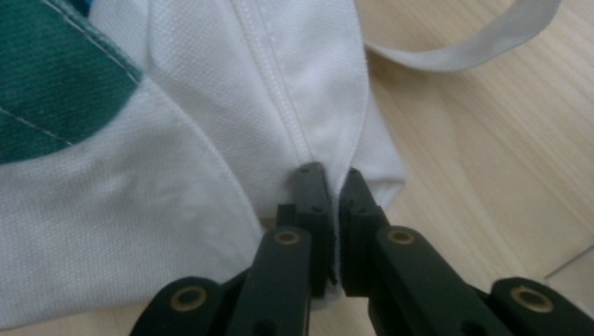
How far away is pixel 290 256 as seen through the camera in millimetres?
64

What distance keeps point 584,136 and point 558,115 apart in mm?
14

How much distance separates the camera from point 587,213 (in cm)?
12.4

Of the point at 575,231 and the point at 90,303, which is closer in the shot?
the point at 90,303

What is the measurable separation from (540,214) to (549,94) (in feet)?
0.193

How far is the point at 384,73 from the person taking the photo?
148 mm

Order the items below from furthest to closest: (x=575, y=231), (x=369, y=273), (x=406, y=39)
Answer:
(x=406, y=39), (x=575, y=231), (x=369, y=273)

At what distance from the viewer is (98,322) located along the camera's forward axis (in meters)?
0.102

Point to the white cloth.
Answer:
(280, 105)

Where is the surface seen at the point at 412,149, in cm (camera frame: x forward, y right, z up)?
(13.5, 5.2, 0.8)

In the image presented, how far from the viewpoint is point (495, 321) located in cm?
4.7

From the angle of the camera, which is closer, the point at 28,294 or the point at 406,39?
the point at 28,294

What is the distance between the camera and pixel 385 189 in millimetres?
112

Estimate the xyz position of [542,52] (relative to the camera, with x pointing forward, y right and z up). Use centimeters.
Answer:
(14.8, 12.1, 5.7)

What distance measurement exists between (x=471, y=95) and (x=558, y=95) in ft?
0.130

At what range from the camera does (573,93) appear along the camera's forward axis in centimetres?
14.1

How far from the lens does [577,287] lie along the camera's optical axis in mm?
116

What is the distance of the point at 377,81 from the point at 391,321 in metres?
0.113
